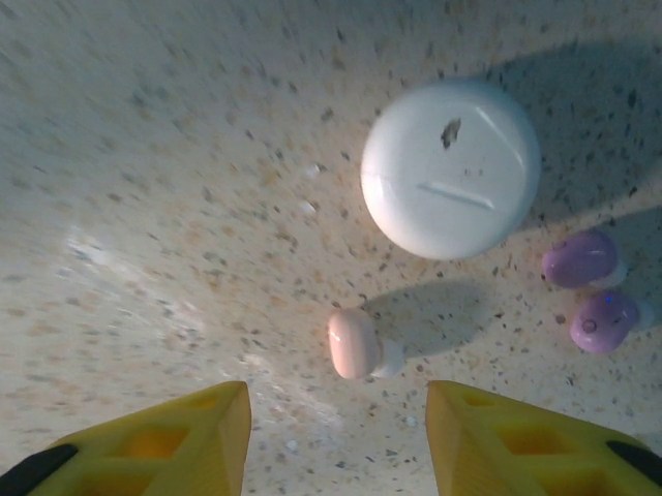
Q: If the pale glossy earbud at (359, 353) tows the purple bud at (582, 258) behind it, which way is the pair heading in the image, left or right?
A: left
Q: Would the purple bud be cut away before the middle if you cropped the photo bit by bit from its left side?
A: no
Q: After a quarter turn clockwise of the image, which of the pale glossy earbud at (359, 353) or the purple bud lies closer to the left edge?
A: the pale glossy earbud
